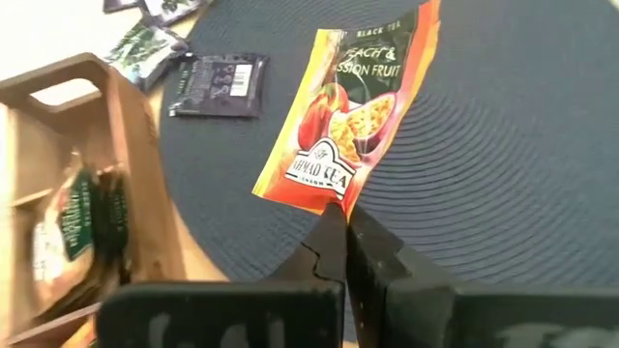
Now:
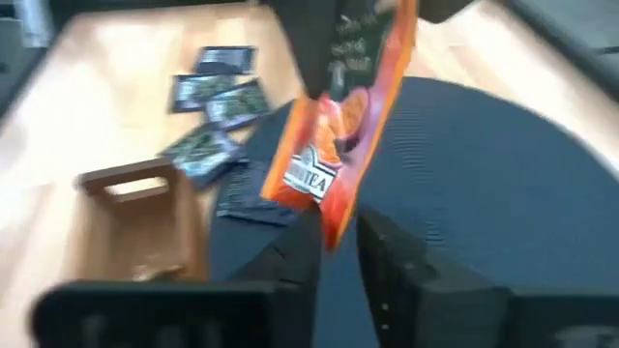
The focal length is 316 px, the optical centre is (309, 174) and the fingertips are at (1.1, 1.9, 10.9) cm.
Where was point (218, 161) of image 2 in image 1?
[162, 59]
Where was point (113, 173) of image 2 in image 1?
[25, 78]
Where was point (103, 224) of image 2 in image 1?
[39, 141]
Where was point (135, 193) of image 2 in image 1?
[69, 102]
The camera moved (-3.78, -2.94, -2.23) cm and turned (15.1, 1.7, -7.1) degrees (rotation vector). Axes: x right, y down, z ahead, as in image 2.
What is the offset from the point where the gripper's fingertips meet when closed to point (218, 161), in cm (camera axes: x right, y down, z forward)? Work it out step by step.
Same point in image 1: (162, 59)
Lens distortion: small
Without the rotation = (162, 59) rotated by (-15.1, -1.7, 7.1) degrees = (170, 129)
Disparity in x = 170 - 218 = -48 px
Pixels from centre = 170 - 309 = -139 px
Depth = (focal length * move right - pixels from centre * move ahead) / disparity = (316 * (-3.78) - (-139) * (-2.23)) / (-48) = (-1194.48 - 309.97) / (-48) = -1504.45 / (-48) = 31.3 cm
Right of the camera = (x - centre x) * depth / focal length = (218 - 309) * 31.3 / 316 = -9.0 cm
Down from the camera = (y - centre y) * depth / focal length = (161 - 174) * 31.3 / 316 = -1.3 cm
Offset = (right, down, depth) - fingertips = (-9.0, -1.3, 31.3) - (1.1, 1.9, 10.9) = (-10.1, -3.2, 20.4) cm
Between the fingers? no
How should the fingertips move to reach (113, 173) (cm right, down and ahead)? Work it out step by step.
Same point in image 1: (25, 78)
Lens distortion: small
Without the rotation = (25, 78) rotated by (-15.1, -1.7, 7.1) degrees = (33, 129)
Disparity in x = 33 - 113 = -80 px
Pixels from centre = 33 - 309 = -276 px
Depth = (focal length * move right - pixels from centre * move ahead) / disparity = (316 * (-3.78) - (-276) * (-2.23)) / (-80) = (-1194.48 - 615.48) / (-80) = -1809.96 / (-80) = 22.6 cm
Right of the camera ~ -14.2 cm
Down from the camera ~ 0.0 cm
Offset = (right, down, depth) - fingertips = (-14.2, 0.0, 22.6) - (1.1, 1.9, 10.9) = (-15.3, -1.9, 11.7) cm
Between the fingers? no
